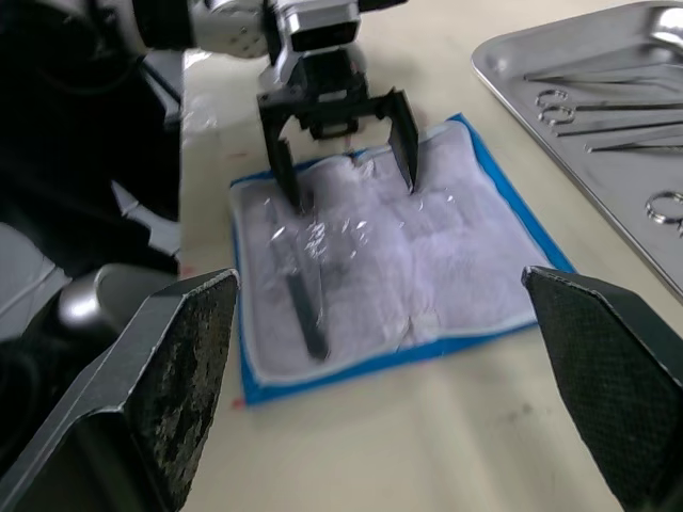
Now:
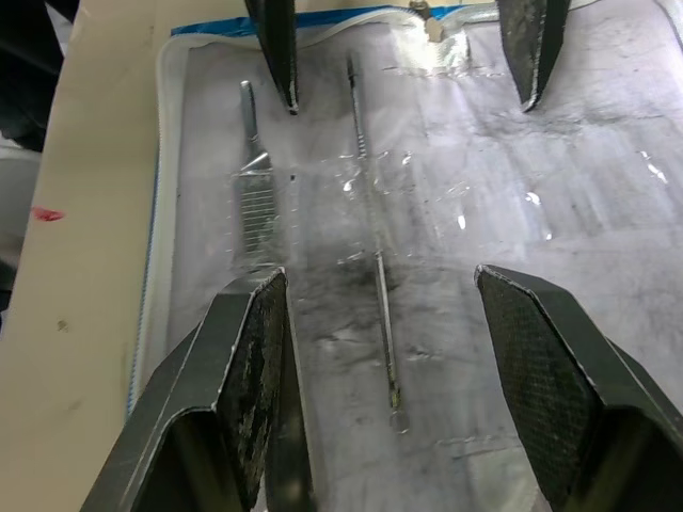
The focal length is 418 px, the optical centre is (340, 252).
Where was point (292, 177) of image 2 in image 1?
[296, 237]
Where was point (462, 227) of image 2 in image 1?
[375, 245]
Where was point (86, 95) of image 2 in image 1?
[196, 216]
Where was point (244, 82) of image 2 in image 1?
[268, 200]
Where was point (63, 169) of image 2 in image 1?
[192, 249]
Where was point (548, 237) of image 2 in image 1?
[412, 242]
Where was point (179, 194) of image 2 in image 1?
[247, 251]
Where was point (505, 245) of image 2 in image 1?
[394, 249]
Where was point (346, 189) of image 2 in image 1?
[322, 238]
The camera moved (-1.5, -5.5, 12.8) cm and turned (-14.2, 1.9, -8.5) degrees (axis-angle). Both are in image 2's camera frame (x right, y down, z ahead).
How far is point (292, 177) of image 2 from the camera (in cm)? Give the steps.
Same point in image 1: (296, 237)
Lens distortion: small
Corrected for the turn = (296, 237) rotated by (14.2, -1.9, 8.5) degrees = (290, 122)
Parallax in y = 122 − 177 = -55 px
Pixels from centre = 122 − 252 = -130 px
Depth = (focal length × move down − pixels from centre × move ahead) ÷ parallax = (418 × (-5.5) − (-130) × 12.8) ÷ (-55) = (-2299 − (-1664)) ÷ (-55) = -635 ÷ (-55) = 11.5 cm
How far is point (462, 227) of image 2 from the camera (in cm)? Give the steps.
Same point in image 1: (375, 245)
Lens distortion: small
Corrected for the turn = (375, 245) rotated by (14.2, -1.9, 8.5) degrees = (371, 144)
Parallax in x = 371 − 462 = -91 px
Pixels from centre = 371 − 340 = 31 px
Depth = (focal length × move right − pixels from centre × move ahead) ÷ parallax = (418 × (-1.5) − 31 × 12.8) ÷ (-91) = (-627 − 396.8) ÷ (-91) = -1023.8 ÷ (-91) = 11.3 cm
